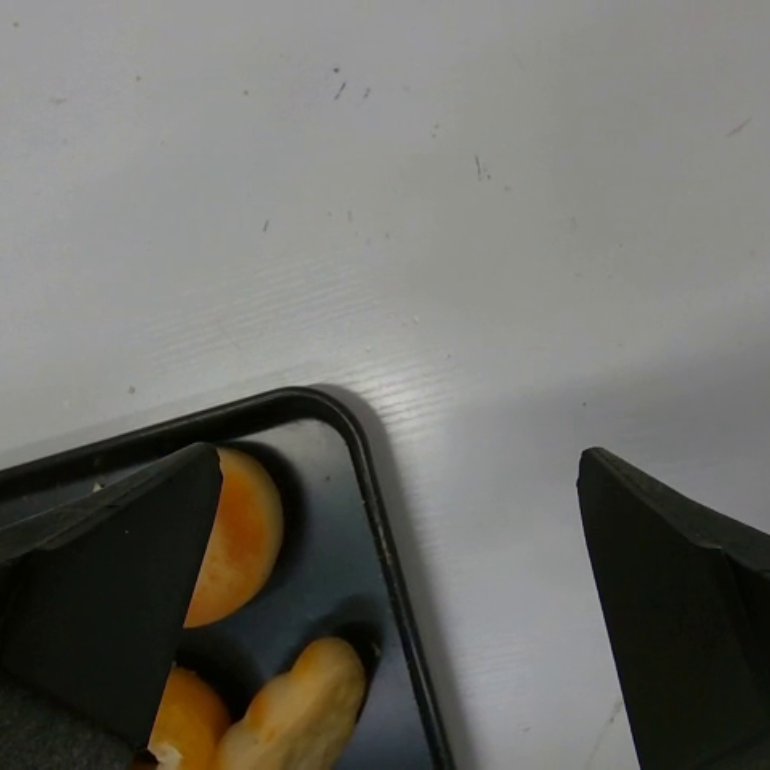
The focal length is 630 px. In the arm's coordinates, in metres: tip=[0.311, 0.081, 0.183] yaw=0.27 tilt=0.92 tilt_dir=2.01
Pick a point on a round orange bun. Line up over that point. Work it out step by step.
Round orange bun: pixel (243, 546)
Spot straight below the gripper: (483, 429)
Error right in the image ≈ -0.111 m
Error up in the image ≈ -0.055 m
Image right, in the arm's axes = (cos(yaw), sin(yaw)) = (cos(0.27), sin(0.27)) = (0.964, 0.267)
Image up, in the arm's axes = (-sin(yaw), cos(yaw)) = (-0.267, 0.964)
Move = error right × image right + error up × image up = -0.111 × (0.964, 0.267) + (-0.055) × (-0.267, 0.964) = (-0.092, -0.083) m
New position = tip + move = (0.311, 0.081) + (-0.092, -0.083) = (0.219, -0.002) m
Length of the move = √((-0.092)² + (-0.083)²) = 0.124 m
Lined up before the move (within 0.02 m)? 0.124 ≥ 0.02, so no
